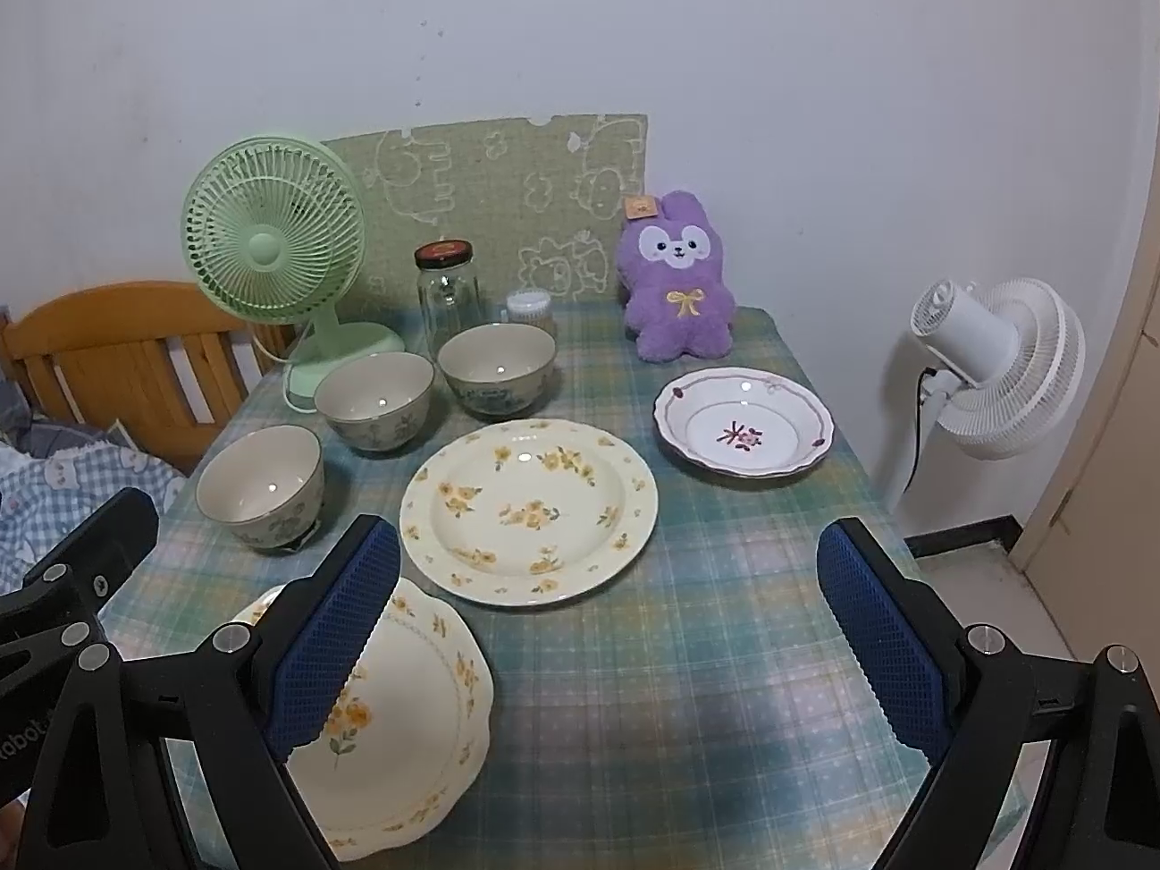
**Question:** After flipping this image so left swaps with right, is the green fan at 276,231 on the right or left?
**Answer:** right

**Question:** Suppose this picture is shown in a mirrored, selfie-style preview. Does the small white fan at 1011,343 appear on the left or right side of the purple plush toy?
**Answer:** left

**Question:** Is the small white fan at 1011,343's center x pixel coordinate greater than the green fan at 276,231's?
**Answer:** yes

